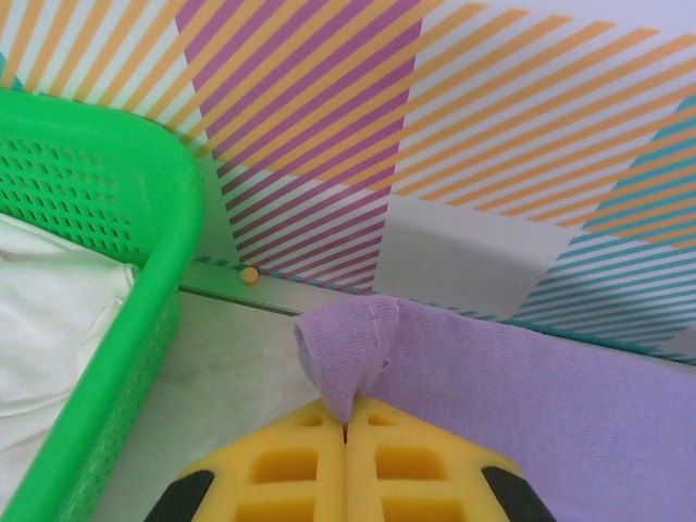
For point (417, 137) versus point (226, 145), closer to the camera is point (417, 137).
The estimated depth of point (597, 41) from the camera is 12.8 cm.
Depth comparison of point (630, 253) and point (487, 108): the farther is point (630, 253).
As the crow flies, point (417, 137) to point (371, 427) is 12.6 cm.
